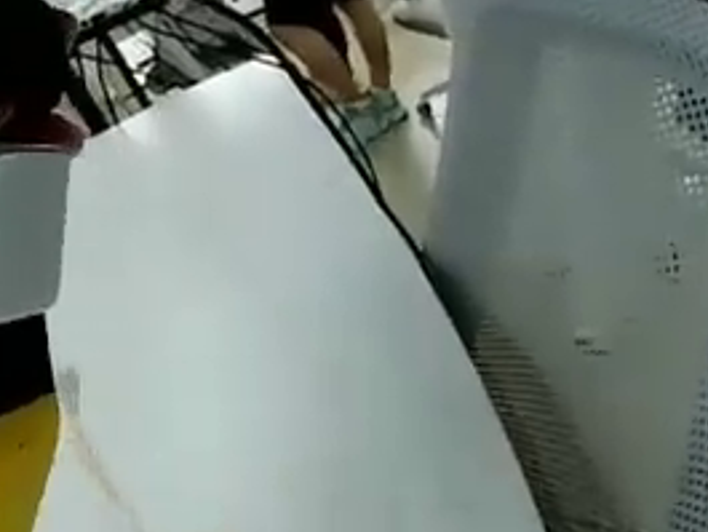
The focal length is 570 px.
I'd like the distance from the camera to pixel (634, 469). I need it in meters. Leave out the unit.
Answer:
0.183
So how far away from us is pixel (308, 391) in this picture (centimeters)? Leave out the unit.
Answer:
26.4
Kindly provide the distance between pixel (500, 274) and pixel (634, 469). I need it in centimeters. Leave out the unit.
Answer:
11.6
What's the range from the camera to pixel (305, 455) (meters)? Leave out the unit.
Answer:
0.236
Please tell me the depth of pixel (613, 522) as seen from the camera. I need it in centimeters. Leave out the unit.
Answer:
18.3
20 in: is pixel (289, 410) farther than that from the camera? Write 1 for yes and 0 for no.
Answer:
0
